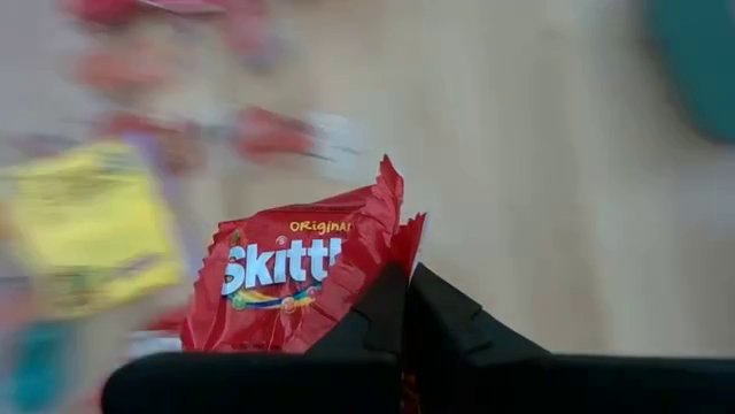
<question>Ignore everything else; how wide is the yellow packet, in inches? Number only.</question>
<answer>3</answer>
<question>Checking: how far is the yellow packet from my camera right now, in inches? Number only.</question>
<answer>7</answer>
